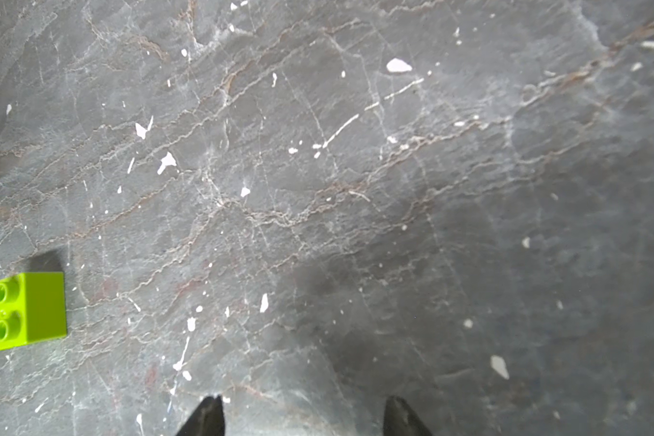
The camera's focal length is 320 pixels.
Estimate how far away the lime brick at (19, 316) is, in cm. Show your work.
True size ≈ 3.2 cm
Opposite edges: (12, 275), (25, 344)
Size in pixels = sqrt((25 - 12)^2 + (344 - 275)^2) = 70 px
Distance = focal length * true size / size in pixels = 320 * 3.2 / 70 = 14.6 cm
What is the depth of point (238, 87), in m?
0.149
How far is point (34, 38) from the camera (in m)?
0.201
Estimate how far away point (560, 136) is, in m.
0.106
